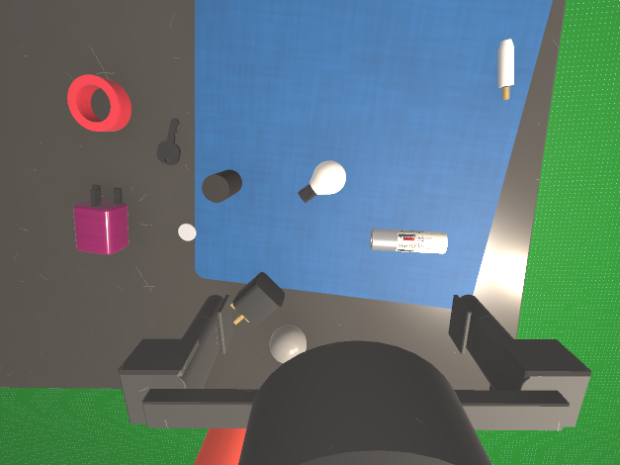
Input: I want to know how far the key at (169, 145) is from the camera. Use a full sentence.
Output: In camera coordinates, the key at (169, 145) has a depth of 322 mm.
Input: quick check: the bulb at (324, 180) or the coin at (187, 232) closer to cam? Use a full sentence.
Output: Of the coin at (187, 232) and the bulb at (324, 180), the one nearer the lens is the bulb.
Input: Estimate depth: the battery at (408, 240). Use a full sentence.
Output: Looking through the camera, the battery at (408, 240) is about 314 mm away.
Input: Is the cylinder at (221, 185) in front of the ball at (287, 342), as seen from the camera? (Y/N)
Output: Y
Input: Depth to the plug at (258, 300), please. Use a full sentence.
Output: The camera is separated from the plug at (258, 300) by 328 mm.
